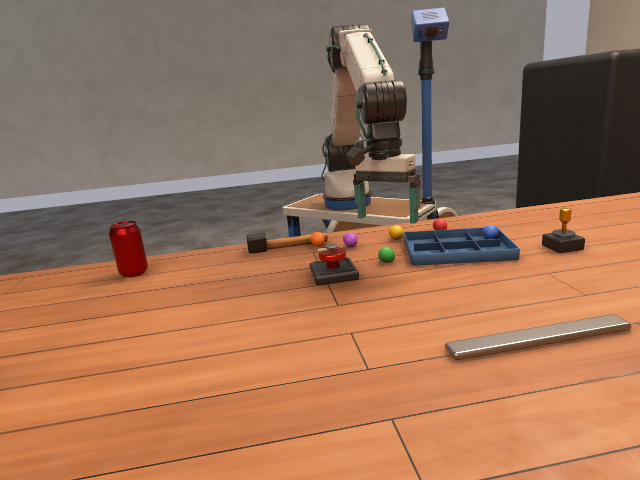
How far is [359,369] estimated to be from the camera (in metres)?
0.598

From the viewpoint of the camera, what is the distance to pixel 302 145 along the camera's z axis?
825.8cm

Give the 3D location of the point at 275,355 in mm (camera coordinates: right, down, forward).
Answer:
(-65, 170, 648)

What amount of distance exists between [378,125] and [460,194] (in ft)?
15.038

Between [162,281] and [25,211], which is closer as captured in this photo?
[162,281]

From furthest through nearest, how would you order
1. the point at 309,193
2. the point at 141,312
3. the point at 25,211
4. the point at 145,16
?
the point at 145,16
the point at 25,211
the point at 309,193
the point at 141,312

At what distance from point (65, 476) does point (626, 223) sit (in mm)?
1217

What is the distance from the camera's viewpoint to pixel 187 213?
17.757 ft

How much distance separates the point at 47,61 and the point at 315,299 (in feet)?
27.307

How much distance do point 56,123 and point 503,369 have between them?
8.615 meters

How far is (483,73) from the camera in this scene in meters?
8.427

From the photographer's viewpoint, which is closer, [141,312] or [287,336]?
[287,336]

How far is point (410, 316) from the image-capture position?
2.381 feet

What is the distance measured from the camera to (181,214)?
5388mm

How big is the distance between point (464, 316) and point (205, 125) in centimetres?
782.0

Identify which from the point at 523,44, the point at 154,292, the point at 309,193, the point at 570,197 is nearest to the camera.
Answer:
the point at 154,292

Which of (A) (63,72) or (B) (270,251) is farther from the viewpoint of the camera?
(A) (63,72)

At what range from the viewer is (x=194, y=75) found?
7.609 meters

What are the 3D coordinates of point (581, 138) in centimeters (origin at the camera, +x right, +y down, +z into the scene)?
(127.4, -49.4, 215.2)

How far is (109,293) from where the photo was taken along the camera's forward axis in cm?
92.9

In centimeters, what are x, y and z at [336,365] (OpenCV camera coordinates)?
(2.3, 17.4, 61.1)

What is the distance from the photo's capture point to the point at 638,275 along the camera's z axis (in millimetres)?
799

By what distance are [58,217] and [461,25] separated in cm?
741.1
